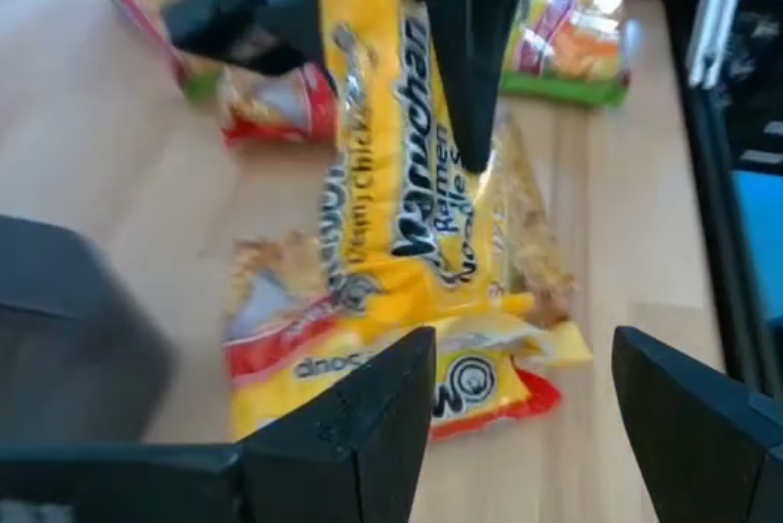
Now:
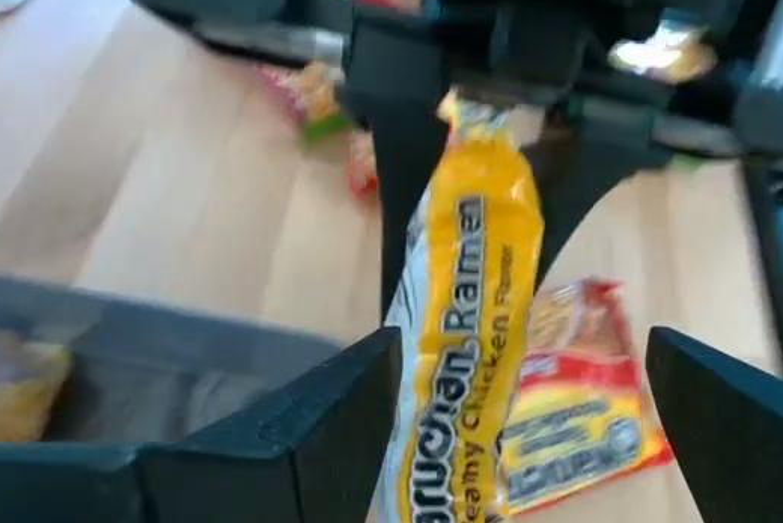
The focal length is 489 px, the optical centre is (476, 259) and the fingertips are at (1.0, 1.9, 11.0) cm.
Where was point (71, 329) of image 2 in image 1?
out of view
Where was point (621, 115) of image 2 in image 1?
out of view
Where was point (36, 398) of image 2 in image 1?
out of view
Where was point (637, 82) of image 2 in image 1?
out of view
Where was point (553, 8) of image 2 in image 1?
out of view
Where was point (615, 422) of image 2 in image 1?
[461, 361]
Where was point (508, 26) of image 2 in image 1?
out of view
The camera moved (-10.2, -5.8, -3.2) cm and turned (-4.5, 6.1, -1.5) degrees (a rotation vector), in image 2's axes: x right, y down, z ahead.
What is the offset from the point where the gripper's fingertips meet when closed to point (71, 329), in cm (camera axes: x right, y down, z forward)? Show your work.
In image 1: out of view, so can't triangulate
Estimated depth: about 21.9 cm
Right of the camera: about -18.4 cm
Down from the camera: about 3.2 cm
Offset = (right, down, depth) - fingertips = (-18.4, 3.2, 21.9) - (1.0, 1.9, 11.0) = (-19.4, 1.3, 10.9) cm
Between the fingers? no
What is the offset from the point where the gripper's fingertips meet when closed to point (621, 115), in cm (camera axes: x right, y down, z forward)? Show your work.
In image 1: out of view, so can't triangulate
Estimated depth: about 14.6 cm
Right of the camera = (x - centre x) * depth / focal length = (621 - 476) * 14.6 / 489 = 4.3 cm
Down from the camera = (y - centre y) * depth / focal length = (115 - 259) * 14.6 / 489 = -4.3 cm
Offset = (right, down, depth) - fingertips = (4.3, -4.3, 14.6) - (1.0, 1.9, 11.0) = (3.3, -6.2, 3.6) cm
Between the fingers? no
